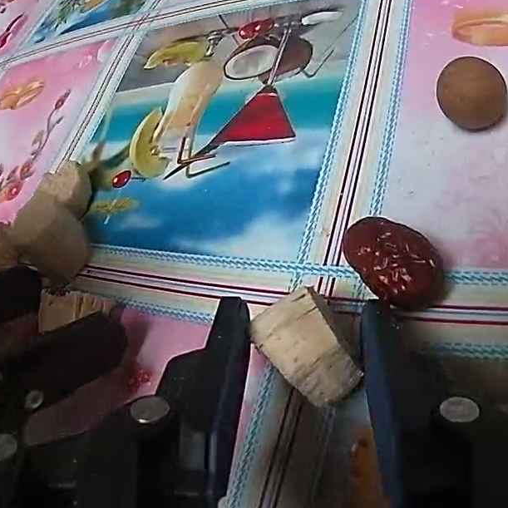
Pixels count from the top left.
the red date size along longest axis - 1.2 inches
true width of the red date - 0.8 inches
the pale chunk-the brown round fruit closer to camera - the pale chunk
